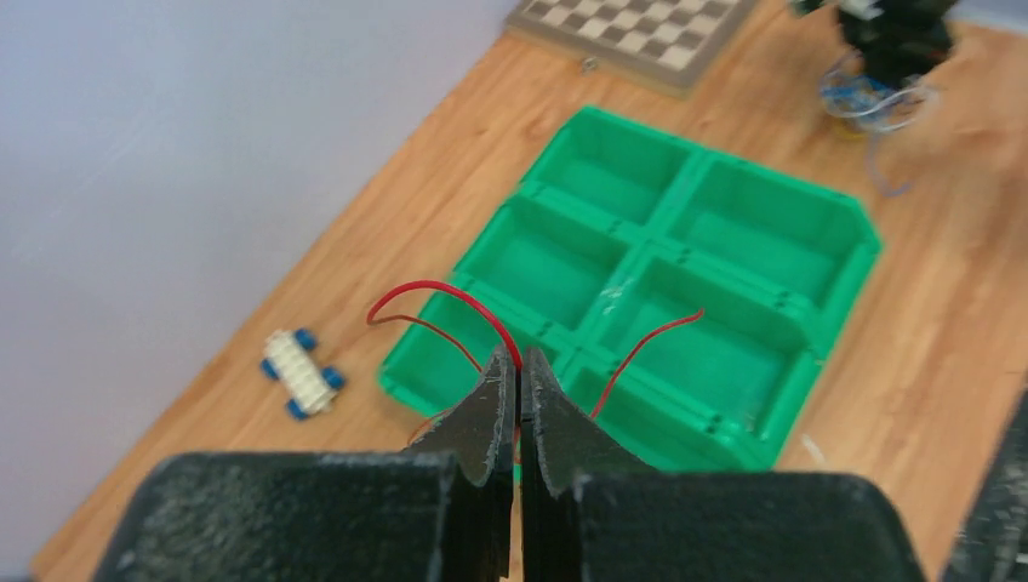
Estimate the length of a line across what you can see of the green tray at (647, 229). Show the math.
True span ≈ 34.6 cm
Opposite edges: (501, 206), (821, 366)
Span in pixels = sqrt((821 - 501)^2 + (366 - 206)^2) = 358 px
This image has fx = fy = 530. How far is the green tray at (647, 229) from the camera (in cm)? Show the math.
Distance from the camera = focal length * true span / span in pixels = 530 * 34.6 / 358 = 51.2 cm
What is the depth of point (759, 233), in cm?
54.3
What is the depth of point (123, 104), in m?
0.436
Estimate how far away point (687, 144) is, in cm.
52.0
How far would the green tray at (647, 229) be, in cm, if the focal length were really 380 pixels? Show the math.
Distance from the camera = focal length * true span / span in pixels = 380 * 34.6 / 358 = 36.7 cm
